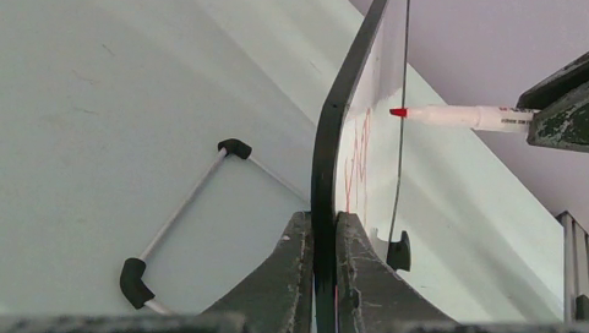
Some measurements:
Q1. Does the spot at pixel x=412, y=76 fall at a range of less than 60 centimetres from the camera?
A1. nope

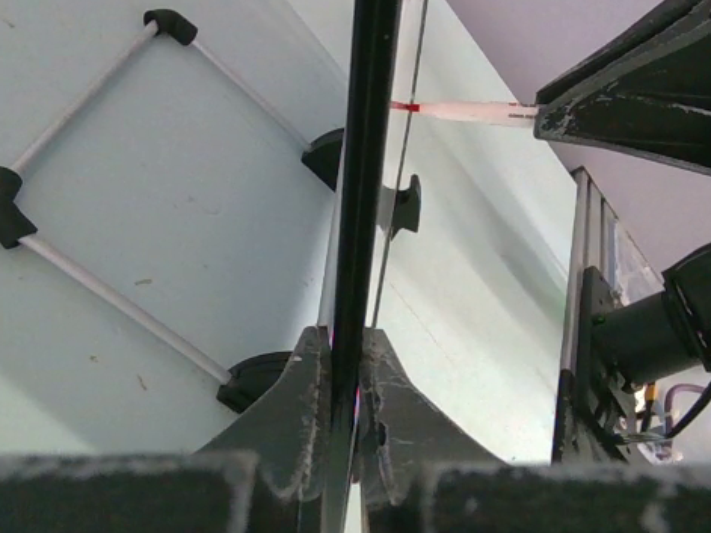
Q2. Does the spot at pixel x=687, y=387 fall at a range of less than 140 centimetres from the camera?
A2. yep

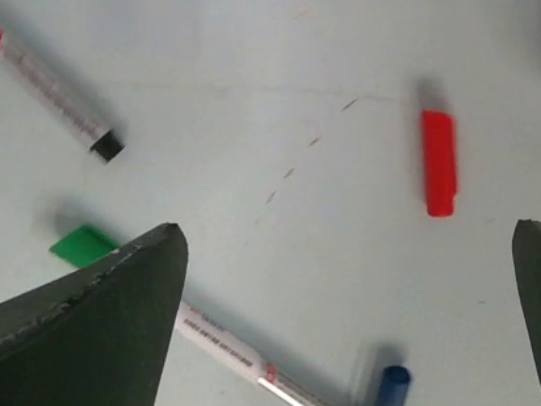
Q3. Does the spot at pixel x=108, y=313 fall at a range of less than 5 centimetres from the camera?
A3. nope

